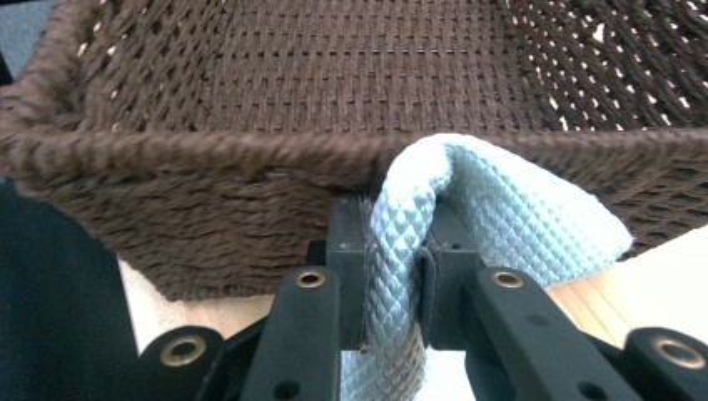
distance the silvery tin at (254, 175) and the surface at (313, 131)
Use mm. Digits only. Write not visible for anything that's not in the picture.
not visible

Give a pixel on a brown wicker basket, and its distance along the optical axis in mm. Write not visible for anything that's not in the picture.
(207, 151), 102 millimetres

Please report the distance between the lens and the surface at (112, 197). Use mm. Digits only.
113

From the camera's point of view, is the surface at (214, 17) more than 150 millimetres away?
Yes.

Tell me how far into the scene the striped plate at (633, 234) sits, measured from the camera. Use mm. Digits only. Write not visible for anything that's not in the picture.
not visible

